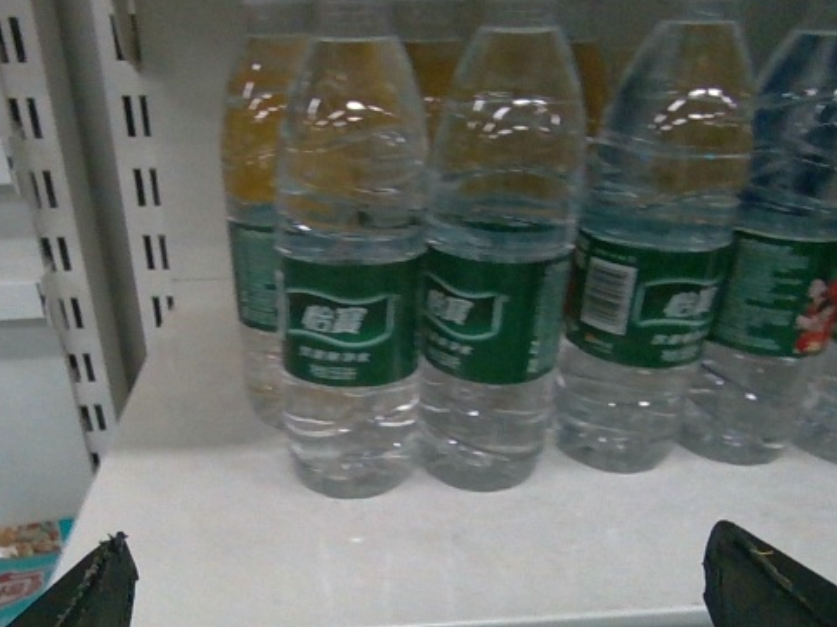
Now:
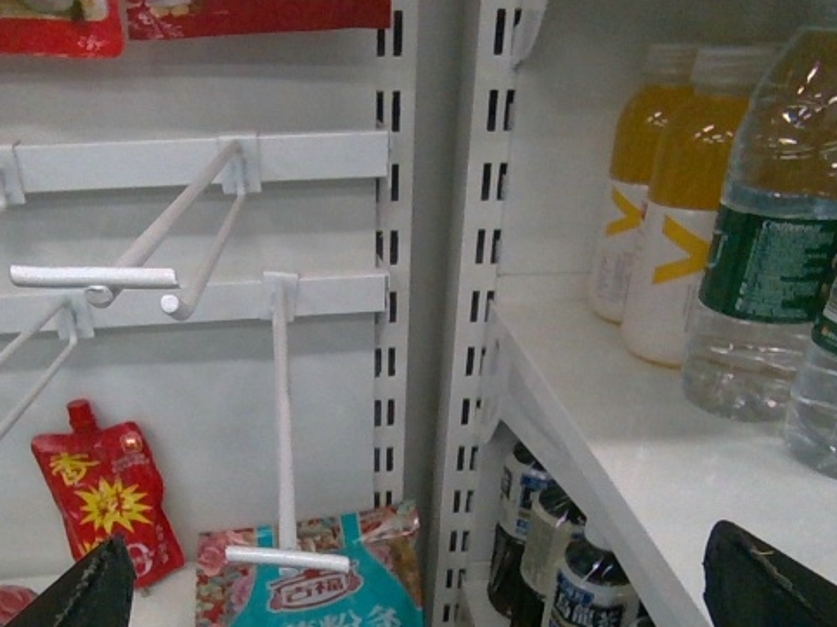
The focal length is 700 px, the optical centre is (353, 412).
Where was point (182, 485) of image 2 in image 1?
out of view
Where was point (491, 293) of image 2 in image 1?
[169, 298]
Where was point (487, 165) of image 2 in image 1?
[137, 171]
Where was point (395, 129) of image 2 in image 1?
[38, 136]
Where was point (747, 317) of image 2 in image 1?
[254, 325]
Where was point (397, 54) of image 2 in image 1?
[22, 61]
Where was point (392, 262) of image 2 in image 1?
[65, 269]
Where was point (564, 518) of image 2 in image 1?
hidden
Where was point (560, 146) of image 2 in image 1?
[205, 152]
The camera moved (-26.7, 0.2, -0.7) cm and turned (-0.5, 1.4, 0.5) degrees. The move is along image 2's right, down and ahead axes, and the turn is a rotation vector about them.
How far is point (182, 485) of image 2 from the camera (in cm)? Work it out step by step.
Match in image 1: out of view, so can't triangulate
Depth by eye ~ 60.8 cm
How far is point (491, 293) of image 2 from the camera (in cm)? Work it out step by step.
Match in image 1: (169, 298)
Lens distortion: small
Corrected for the turn = (169, 298) rotated by (0.5, -1.4, -0.5) degrees = (149, 293)
Shift in x = 149 - 491 = -342 px
Pixels from centre = 149 - 353 = -204 px
Depth = (focal length * move right - pixels from centre * move ahead) / shift = (700 * (-26.7) - (-204) * (-0.7)) / (-342) = (-18690 - 142.8) / (-342) = -18832.8 / (-342) = 55.1 cm
